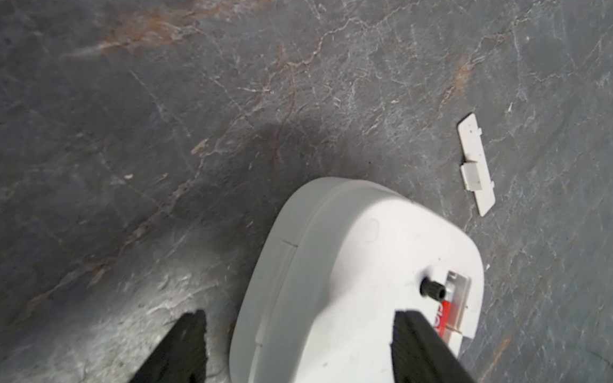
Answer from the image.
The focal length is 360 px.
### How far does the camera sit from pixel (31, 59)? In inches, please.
3.5 in

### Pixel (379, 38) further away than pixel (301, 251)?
yes

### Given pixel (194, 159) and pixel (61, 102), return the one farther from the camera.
pixel (194, 159)

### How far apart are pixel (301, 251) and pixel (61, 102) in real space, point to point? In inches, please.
3.4 in

